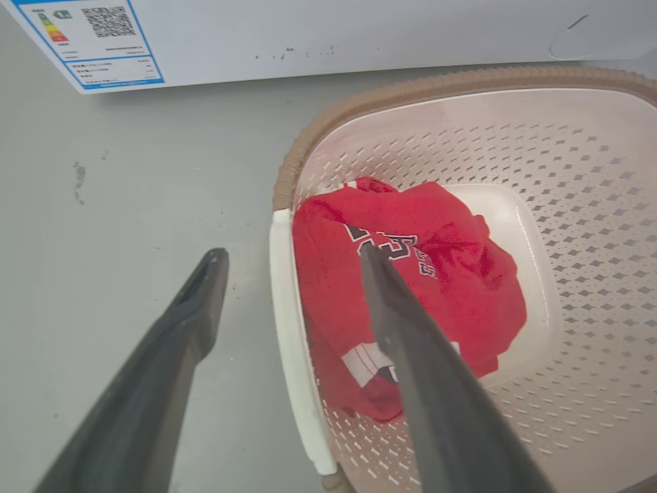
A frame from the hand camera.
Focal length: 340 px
Where in the image can you see an energy label?
(100, 42)
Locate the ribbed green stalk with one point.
No ribbed green stalk in view, so I can't say.
What depth does the camera see the spot at (385, 392) at? Roughly is fine.
Maybe 25 centimetres.
how far away is the spot at (24, 160) from the camera in this shot
Roughly is fine.
Depth: 30 centimetres.
